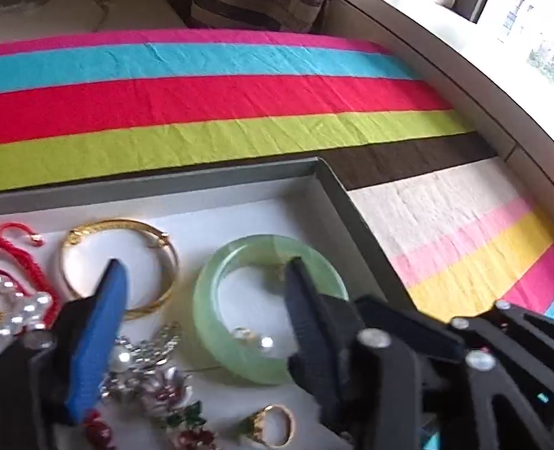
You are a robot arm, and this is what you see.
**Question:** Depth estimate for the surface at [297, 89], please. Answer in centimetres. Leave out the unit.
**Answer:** 34.1

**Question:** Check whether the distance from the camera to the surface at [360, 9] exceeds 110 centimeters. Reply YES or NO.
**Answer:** NO.

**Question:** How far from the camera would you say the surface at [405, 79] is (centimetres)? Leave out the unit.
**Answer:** 45.3

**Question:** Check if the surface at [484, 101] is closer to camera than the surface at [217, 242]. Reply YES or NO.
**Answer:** NO.

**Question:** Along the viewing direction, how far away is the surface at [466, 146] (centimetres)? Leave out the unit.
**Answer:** 38.8

